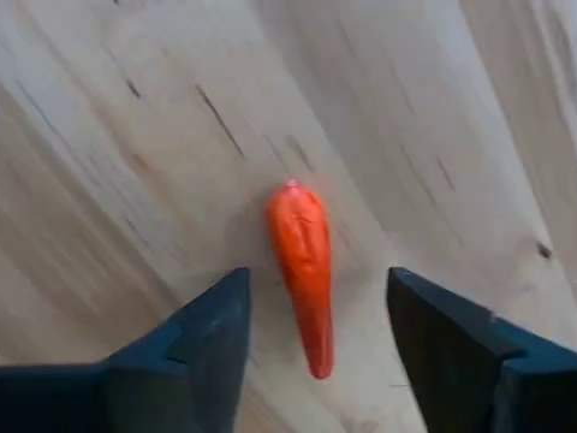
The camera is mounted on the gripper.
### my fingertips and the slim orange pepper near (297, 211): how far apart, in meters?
0.024

